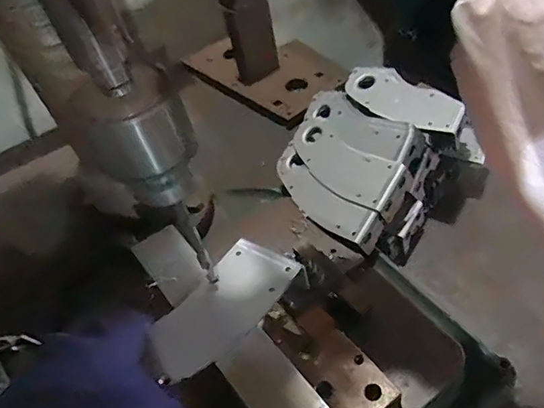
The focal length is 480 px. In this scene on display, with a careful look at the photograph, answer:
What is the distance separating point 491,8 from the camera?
0.748 ft

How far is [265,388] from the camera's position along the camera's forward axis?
0.31 m

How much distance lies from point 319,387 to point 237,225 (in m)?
0.24

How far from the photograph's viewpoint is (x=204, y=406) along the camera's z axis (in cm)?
41.9

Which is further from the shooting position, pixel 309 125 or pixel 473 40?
pixel 309 125

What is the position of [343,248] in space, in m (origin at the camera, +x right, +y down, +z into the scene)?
(0.081, 0.051, 0.522)

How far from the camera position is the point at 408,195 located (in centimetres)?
57.1

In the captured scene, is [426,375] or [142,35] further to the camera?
[142,35]

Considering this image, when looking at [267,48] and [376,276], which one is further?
[267,48]

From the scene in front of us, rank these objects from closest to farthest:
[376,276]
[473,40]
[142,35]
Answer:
[473,40], [376,276], [142,35]

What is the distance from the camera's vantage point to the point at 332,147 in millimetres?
591

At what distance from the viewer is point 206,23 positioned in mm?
1240

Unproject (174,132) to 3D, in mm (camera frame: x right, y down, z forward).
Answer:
(-50, -36, 271)

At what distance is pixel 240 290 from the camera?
0.37 meters

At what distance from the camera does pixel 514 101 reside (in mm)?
242

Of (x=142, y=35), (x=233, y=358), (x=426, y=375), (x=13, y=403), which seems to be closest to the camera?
(x=13, y=403)

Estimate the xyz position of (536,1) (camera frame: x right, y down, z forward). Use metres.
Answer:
(0.129, -0.098, 0.225)

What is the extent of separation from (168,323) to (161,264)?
6.0 centimetres

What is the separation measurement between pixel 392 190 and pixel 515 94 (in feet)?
0.94

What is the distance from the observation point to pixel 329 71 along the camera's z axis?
0.88m

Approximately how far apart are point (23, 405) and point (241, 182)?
56.0 cm

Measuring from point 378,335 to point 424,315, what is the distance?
52 millimetres

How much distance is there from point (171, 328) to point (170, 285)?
4.1 centimetres
